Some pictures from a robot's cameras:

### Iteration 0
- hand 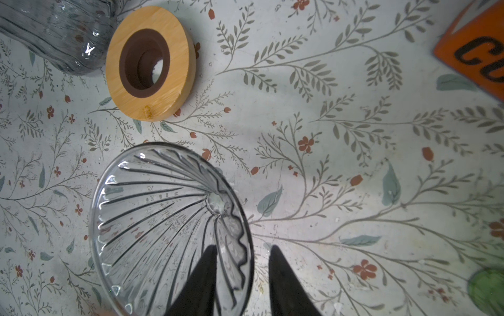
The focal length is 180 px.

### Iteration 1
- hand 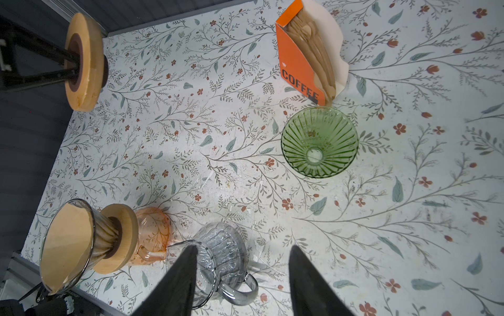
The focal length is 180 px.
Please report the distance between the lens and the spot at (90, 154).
51.8 cm

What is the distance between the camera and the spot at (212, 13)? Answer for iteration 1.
48.9 cm

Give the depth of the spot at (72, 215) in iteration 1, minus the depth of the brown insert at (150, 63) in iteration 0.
5.6 cm

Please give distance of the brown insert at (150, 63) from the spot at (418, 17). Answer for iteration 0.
23.7 cm

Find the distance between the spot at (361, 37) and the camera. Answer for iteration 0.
14.0 cm

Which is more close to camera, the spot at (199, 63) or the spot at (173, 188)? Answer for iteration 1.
the spot at (173, 188)

